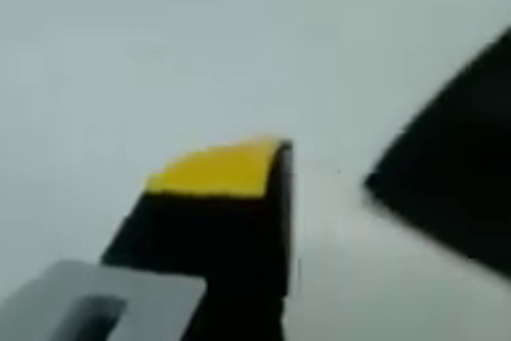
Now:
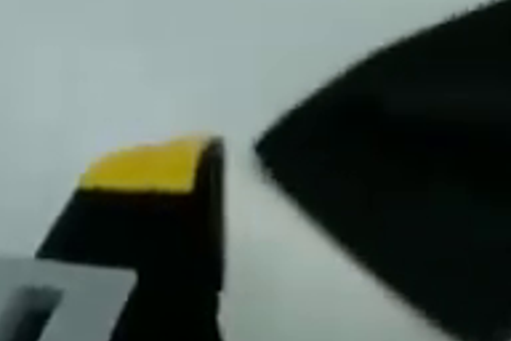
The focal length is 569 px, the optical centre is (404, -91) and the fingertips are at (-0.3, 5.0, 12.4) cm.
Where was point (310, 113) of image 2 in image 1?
[414, 132]
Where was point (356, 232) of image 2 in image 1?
[465, 236]
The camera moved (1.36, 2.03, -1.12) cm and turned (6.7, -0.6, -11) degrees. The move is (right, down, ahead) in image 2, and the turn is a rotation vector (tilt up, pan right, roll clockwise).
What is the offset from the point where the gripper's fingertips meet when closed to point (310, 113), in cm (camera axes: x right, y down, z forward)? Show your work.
Same point in image 1: (414, 132)
Lens distortion: large, but it has little effect on this depth
With the camera's turn undone = (414, 132) rotated by (-6.7, 0.6, 11) degrees = (369, 211)
Shift in y = 211 - 113 = 98 px
Pixels from centre = 211 - (-91) = 302 px
Depth = (focal length * move down - pixels from centre * move ahead) / shift = (569 * 2.03 - 302 * (-1.12)) / 98 = (1155.07 - (-338.24)) / 98 = 1493.31 / 98 = 15.2 cm
Right of the camera: about -2.7 cm
Down from the camera: about 5.8 cm
From the fingertips = (right, down, depth) - fingertips = (-2.7, 5.8, 15.2) - (-0.3, 5.0, 12.4) = (-2.4, 0.8, 2.8) cm
Is that point where the fingertips would close? no
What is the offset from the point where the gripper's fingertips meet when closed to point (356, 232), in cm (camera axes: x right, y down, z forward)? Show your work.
Same point in image 1: (465, 236)
Lens distortion: too large to triangulate
Depth: about 13.5 cm
Right of the camera: about -1.3 cm
Down from the camera: about 8.7 cm
From the fingertips = (right, down, depth) - fingertips = (-1.3, 8.7, 13.5) - (-0.3, 5.0, 12.4) = (-1.0, 3.7, 1.1) cm
Is that point where the fingertips would close? no
